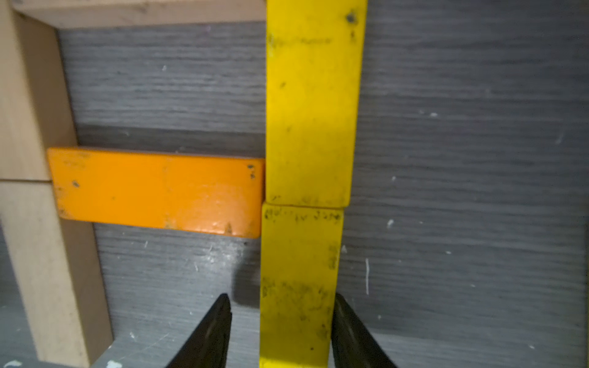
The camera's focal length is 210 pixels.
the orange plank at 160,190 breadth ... 0.029 m.
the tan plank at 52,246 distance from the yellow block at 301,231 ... 0.108 m.
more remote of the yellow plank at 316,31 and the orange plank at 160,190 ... The orange plank.
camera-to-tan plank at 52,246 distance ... 0.089 m.
